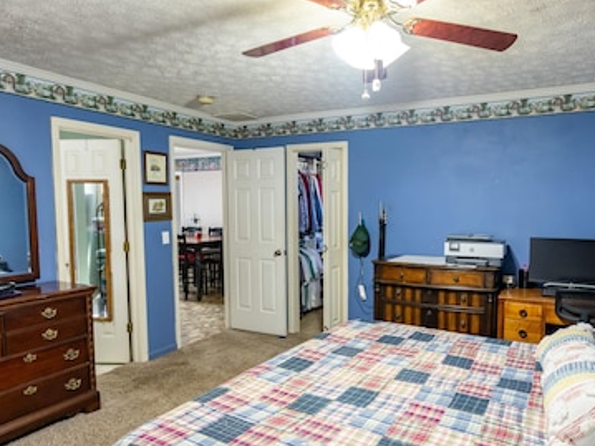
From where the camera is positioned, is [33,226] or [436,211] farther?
[436,211]

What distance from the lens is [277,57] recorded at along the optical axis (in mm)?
2723

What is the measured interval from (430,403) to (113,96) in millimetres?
3406

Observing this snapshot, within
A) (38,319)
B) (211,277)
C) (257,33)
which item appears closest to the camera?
(257,33)

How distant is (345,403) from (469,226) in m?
2.62

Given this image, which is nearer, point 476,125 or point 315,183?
point 476,125

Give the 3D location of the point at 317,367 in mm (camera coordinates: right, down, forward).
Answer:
(109, 699, 2055)

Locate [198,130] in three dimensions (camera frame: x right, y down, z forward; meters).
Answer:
(-0.99, -0.95, 4.58)

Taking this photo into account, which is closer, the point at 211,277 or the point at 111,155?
the point at 111,155

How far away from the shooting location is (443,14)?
2035 millimetres

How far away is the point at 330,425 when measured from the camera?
1.51 m

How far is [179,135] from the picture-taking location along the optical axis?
443cm

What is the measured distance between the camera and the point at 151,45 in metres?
2.63

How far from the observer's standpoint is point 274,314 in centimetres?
470

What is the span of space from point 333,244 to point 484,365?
2.73 meters

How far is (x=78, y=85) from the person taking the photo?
349cm

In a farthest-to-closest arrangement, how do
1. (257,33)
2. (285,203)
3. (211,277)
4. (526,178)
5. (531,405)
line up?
(211,277) > (285,203) > (526,178) > (257,33) > (531,405)

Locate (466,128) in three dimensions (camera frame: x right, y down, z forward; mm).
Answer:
(1550, -852, 3755)

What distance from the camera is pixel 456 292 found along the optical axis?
3.48 m

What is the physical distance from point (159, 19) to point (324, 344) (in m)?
1.89

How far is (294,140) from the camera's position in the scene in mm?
4680

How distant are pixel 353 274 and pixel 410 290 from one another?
0.85 meters

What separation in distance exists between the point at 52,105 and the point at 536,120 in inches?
150
